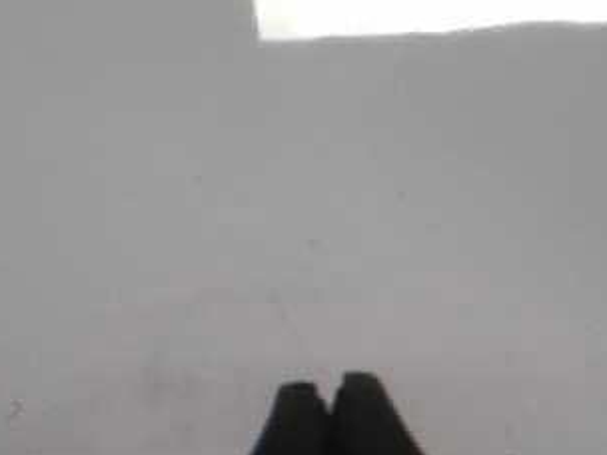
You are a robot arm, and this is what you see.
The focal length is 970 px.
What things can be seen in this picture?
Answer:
A plain grey surface with a few specks and a small curly strand, a bright white area, and two dark gripper tips.
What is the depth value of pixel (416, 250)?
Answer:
26 cm.
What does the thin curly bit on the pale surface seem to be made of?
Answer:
It looks like a bit of hair or thread, though it's too small to be sure.
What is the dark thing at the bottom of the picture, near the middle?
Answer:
It appears to be the two fingertips of the gripper.
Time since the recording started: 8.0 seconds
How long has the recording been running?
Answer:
8.0 seconds
